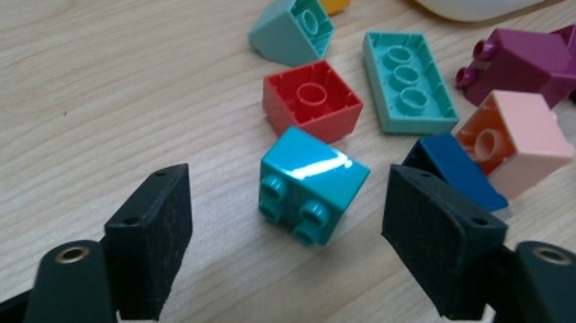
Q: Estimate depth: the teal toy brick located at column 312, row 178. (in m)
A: Approximately 0.105 meters.
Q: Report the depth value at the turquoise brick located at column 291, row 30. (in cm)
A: Approximately 16.4 centimeters.
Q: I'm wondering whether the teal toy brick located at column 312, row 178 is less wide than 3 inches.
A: Yep.
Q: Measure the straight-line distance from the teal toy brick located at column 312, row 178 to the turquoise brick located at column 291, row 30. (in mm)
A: Approximately 93 millimeters.
